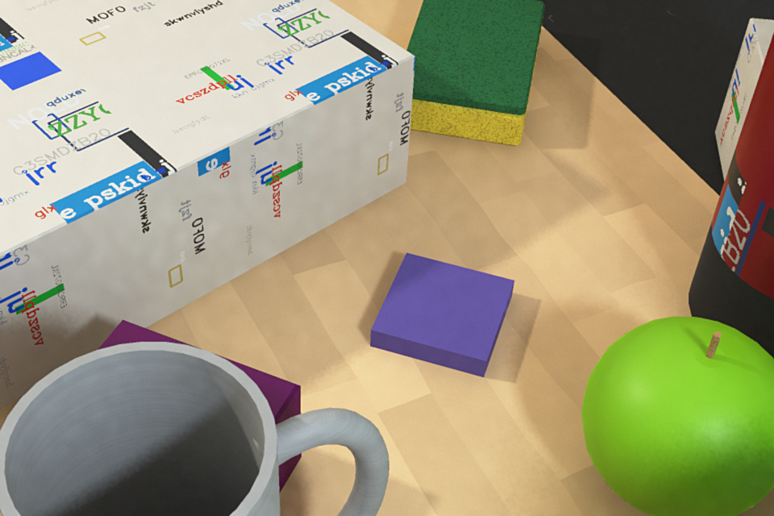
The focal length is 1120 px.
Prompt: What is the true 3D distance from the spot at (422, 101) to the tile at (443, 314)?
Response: 0.131 m

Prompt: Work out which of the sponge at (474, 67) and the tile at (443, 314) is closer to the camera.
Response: the tile

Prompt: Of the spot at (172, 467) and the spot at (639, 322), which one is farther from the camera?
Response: the spot at (639, 322)

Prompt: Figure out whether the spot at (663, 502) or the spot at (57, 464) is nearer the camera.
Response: the spot at (57, 464)

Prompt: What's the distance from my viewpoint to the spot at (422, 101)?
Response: 0.533 m

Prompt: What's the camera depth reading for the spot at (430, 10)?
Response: 0.579 m

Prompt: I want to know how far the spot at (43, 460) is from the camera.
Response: 0.296 m

